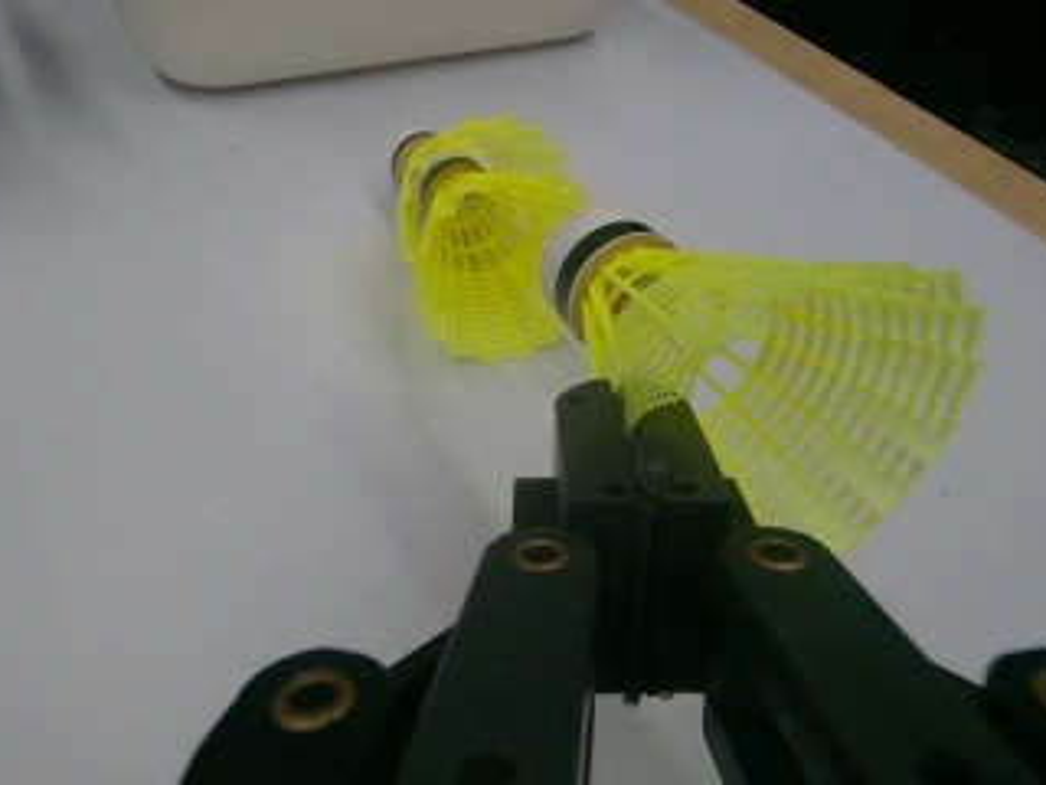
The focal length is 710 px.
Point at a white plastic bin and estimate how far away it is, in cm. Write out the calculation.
Position in the image: (357, 37)
Opposite edges: (138, 44), (544, 44)
Size in the image = 544 − 138 = 406 px
Actual size ≈ 19.9 cm
Depth = focal length × actual size ÷ size in the image = 710 × 19.9 ÷ 406 = 34.8 cm
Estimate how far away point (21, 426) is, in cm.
20.0
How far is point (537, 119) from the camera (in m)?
0.341
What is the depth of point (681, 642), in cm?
8.1
